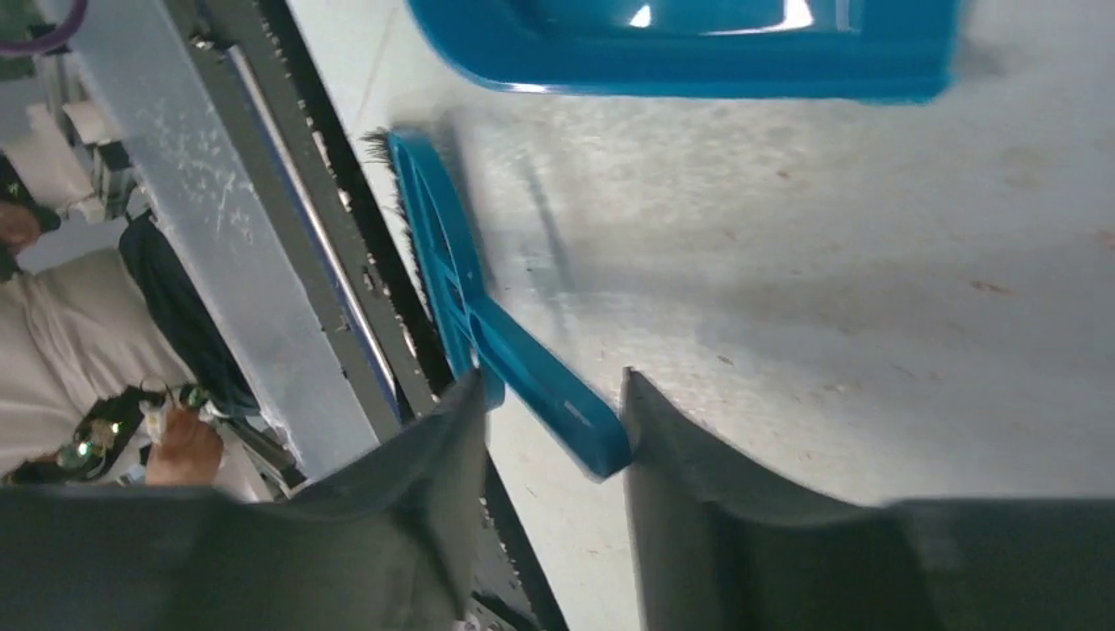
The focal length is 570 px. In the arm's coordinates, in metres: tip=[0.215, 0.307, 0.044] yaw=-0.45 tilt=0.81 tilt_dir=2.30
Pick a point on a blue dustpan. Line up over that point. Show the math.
Blue dustpan: at (726, 49)
Where the gripper would land: (556, 379)
Offset right in the picture ≈ 0.019 m
Offset up in the picture ≈ 0.079 m
Picture right, in the arm's axes = (cos(yaw), sin(yaw)) = (cos(-0.45), sin(-0.45)) = (0.900, -0.435)
Picture up, in the arm's axes = (-sin(yaw), cos(yaw)) = (0.435, 0.900)
Move = offset right × picture right + offset up × picture up = 0.019 × (0.900, -0.435) + 0.079 × (0.435, 0.900) = (0.051, 0.063) m
Goal = tip + move = (0.215, 0.307) + (0.051, 0.063) = (0.266, 0.370) m
Length of the move = √(0.051² + 0.063²) = 0.081 m
Lined up to begin with (within 0.02 m)? 0.081 ≥ 0.02, so no
